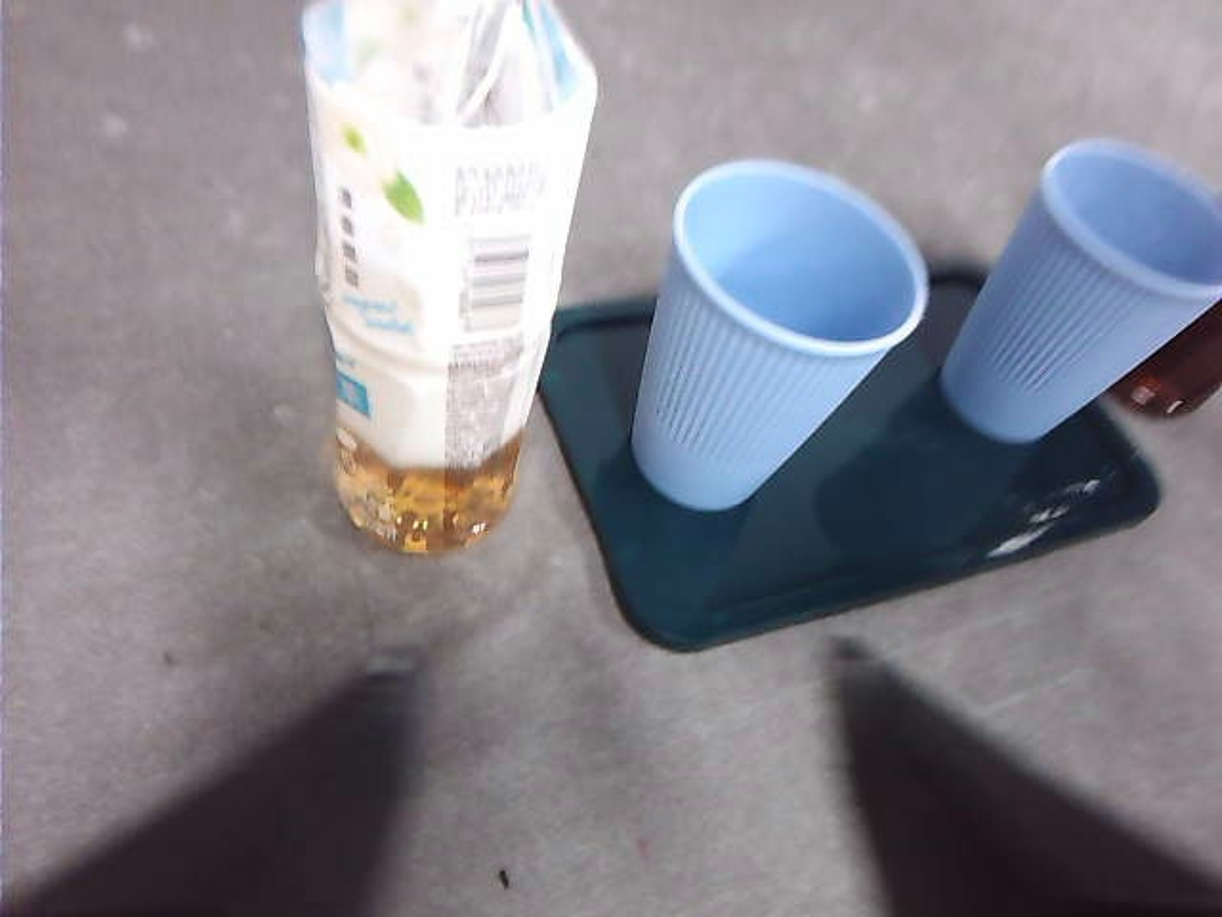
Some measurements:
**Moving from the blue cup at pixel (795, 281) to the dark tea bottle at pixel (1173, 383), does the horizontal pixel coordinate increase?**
yes

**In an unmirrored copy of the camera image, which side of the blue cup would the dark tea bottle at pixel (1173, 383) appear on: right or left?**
right

